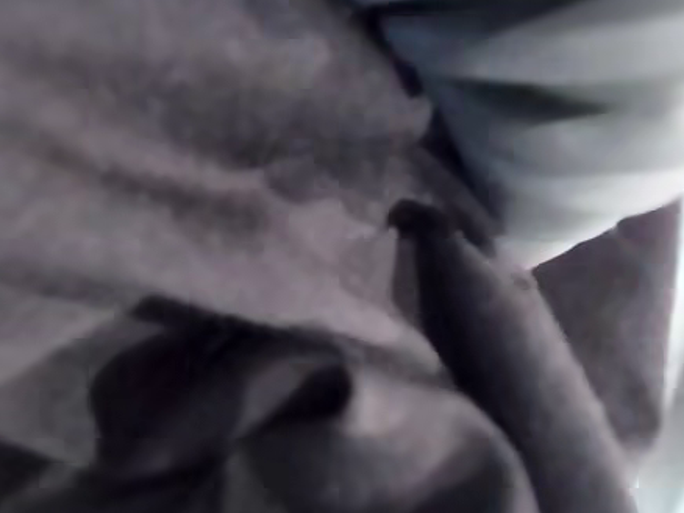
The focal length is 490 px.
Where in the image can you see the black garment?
[102,152]

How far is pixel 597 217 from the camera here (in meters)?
0.080

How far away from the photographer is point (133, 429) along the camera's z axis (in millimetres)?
62

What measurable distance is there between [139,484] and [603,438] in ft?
0.189

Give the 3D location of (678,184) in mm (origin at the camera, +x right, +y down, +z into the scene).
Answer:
(47, -10, 73)

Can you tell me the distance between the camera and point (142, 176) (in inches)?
2.28

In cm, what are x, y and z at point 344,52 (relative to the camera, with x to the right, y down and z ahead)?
(0.0, -2.8, 6.5)

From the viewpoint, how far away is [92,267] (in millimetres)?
55

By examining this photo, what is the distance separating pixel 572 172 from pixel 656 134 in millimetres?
10

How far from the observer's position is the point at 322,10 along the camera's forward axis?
0.062 metres

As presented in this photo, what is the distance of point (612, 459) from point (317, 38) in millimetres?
64

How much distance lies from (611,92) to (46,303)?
0.238 feet

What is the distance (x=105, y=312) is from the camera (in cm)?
6.2

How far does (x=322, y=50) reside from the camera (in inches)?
2.50

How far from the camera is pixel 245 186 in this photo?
6.4cm
